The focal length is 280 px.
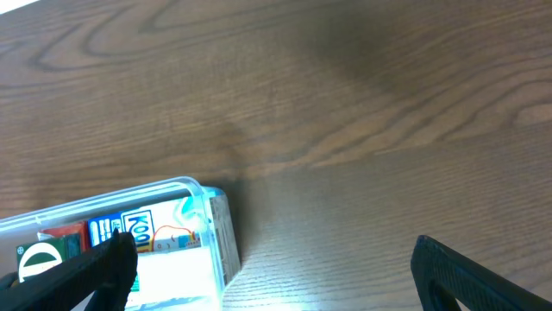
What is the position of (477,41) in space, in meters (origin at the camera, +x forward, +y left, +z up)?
(0.311, -0.229, 0.126)

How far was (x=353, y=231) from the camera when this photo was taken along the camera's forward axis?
317 millimetres

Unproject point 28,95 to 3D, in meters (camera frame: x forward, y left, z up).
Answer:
(0.435, 0.385, 0.092)

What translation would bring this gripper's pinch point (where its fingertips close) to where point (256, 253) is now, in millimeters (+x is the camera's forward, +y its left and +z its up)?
(241, 20, -84)

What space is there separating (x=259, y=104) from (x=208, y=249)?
0.592 ft

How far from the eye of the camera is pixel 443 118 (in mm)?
309

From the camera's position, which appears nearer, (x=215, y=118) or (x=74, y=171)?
(x=215, y=118)

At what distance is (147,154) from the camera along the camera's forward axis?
1.246 ft

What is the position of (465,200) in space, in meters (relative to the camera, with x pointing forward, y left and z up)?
(0.297, -0.205, -0.050)

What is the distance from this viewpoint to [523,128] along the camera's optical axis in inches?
11.52

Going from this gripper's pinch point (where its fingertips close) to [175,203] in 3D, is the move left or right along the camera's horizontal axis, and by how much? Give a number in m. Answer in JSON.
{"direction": "left", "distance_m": 0.115}

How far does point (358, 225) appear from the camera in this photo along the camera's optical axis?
0.316 metres

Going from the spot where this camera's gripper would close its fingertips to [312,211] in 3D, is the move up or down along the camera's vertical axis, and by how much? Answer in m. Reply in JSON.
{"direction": "down", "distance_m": 0.032}

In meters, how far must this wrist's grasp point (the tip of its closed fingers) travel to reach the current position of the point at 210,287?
0.225

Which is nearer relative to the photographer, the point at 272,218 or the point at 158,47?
the point at 272,218

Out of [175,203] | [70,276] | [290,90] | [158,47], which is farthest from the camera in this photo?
[158,47]

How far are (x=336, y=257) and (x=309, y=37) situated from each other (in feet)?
0.876

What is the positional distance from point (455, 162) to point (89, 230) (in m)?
0.439

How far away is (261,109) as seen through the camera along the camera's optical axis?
35.4 centimetres

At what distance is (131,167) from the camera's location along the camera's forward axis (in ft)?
1.255

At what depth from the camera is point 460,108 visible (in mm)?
307

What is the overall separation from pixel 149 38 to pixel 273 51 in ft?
0.614

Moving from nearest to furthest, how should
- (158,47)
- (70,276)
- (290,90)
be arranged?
(70,276), (290,90), (158,47)

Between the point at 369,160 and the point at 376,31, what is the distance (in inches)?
6.13

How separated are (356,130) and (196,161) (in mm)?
204

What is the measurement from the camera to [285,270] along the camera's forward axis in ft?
1.074

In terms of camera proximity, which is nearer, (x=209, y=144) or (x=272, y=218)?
(x=272, y=218)
